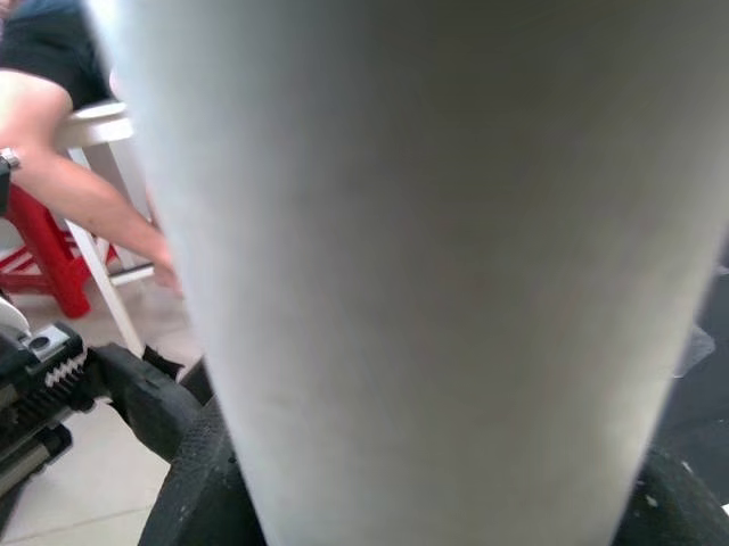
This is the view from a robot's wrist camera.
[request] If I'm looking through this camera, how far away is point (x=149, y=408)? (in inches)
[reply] 5.8 inches
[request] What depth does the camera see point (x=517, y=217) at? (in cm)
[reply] 4.5 centimetres
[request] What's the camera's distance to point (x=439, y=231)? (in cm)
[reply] 4.6 centimetres
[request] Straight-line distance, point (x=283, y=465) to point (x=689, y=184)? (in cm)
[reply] 5.7 centimetres
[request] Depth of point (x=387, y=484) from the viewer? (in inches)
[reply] 2.3 inches
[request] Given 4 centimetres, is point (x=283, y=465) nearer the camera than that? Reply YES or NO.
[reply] NO
